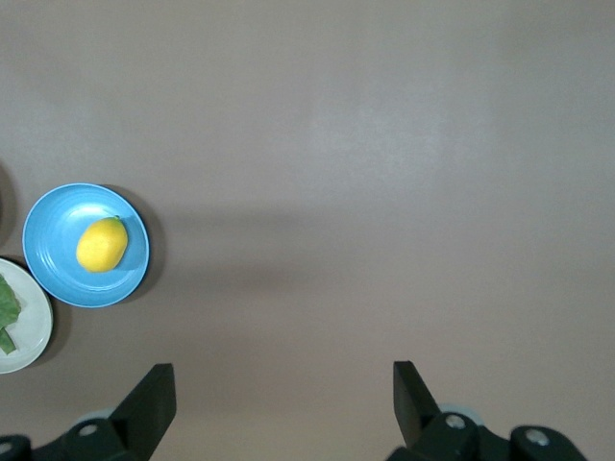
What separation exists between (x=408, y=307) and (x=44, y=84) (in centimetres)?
68.4

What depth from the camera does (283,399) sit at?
0.644 m

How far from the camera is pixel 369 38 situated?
55.7cm

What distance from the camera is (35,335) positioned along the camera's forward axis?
62.0 centimetres

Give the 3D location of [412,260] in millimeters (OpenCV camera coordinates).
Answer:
(167, 47, 603)

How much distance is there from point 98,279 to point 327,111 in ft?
1.508

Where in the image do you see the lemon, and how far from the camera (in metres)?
[101, 245], 0.542 metres

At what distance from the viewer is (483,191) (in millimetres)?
585

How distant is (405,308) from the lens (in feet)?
2.017

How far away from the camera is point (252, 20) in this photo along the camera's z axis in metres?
0.558

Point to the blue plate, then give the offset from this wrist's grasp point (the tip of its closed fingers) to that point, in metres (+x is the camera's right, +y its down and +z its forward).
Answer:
(58,217), offset (-0.396, -0.083, 0.432)

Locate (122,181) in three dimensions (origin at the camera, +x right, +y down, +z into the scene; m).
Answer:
(-0.303, -0.081, 0.598)

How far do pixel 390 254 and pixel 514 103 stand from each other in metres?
0.300

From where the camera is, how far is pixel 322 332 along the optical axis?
625mm

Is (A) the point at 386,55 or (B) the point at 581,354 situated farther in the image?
(B) the point at 581,354

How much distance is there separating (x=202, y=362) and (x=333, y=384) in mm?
230

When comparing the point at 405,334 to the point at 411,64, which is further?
the point at 405,334

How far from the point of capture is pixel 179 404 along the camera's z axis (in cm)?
65.0
